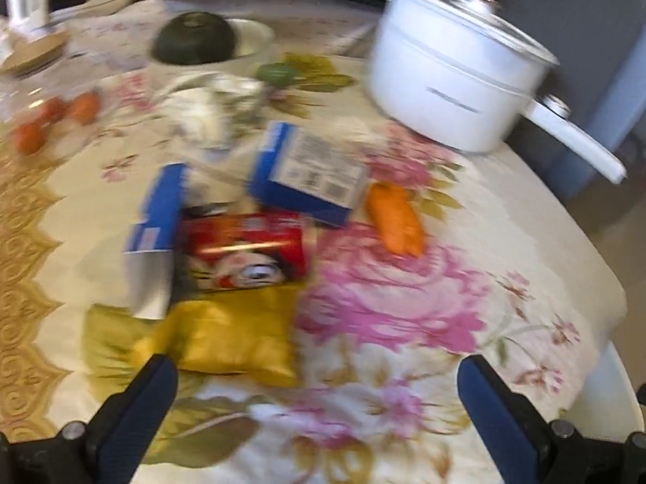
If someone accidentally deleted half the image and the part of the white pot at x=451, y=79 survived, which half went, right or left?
left

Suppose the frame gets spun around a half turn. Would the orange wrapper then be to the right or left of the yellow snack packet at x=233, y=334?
left

